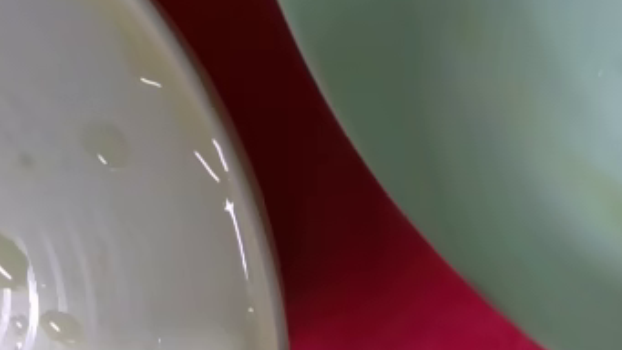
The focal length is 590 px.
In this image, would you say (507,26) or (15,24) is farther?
(15,24)

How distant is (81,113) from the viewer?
108 mm

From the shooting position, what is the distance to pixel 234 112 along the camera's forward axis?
10.2 centimetres

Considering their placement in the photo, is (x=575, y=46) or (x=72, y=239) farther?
(x=72, y=239)

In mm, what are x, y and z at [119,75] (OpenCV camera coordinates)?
(-34, -18, 103)

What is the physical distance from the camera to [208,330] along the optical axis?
0.115 m

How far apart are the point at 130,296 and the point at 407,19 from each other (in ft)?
0.249

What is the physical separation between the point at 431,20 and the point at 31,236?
0.088 metres

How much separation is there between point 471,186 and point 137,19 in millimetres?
61

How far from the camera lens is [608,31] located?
80mm

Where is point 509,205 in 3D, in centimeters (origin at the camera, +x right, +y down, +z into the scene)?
(2.7, 0.4, 8.3)

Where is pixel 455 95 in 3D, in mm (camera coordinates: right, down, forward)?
(20, -11, 82)

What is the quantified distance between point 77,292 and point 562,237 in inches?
3.58

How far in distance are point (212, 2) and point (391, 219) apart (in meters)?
0.047

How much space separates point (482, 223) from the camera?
0.082 metres

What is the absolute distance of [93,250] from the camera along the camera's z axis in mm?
115

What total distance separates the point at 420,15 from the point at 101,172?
0.214 ft

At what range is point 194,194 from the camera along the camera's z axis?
107 millimetres

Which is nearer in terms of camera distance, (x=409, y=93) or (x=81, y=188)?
(x=409, y=93)

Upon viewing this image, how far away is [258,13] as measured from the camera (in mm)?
97

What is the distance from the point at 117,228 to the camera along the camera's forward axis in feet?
0.370
